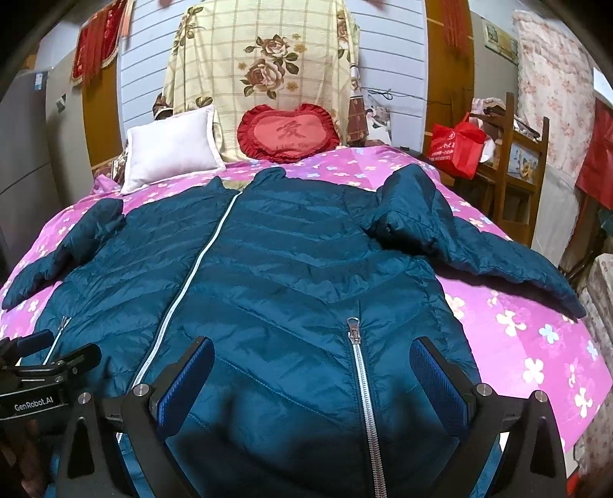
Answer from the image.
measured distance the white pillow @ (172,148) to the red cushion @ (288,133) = 51.0 cm
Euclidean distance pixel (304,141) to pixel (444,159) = 70.8 cm
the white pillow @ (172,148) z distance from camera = 73.6 cm
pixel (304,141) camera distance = 94.2 cm
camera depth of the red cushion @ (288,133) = 93.7 cm
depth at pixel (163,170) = 72.4 cm
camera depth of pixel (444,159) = 95.7 cm
